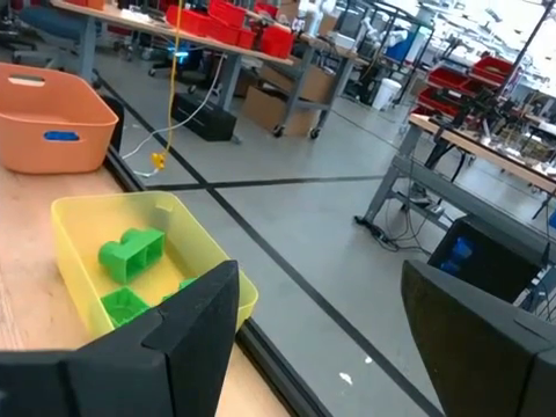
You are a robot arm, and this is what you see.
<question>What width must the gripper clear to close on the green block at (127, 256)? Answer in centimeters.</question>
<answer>4.2 cm</answer>
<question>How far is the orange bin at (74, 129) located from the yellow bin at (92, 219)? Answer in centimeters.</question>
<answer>15.5 cm</answer>
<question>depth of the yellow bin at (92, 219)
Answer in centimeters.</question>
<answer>37.3 cm</answer>
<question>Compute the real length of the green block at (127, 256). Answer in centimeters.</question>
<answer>6.7 cm</answer>
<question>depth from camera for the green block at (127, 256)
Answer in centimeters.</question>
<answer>35.9 cm</answer>
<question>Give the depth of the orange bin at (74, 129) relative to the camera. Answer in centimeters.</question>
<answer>46.0 cm</answer>
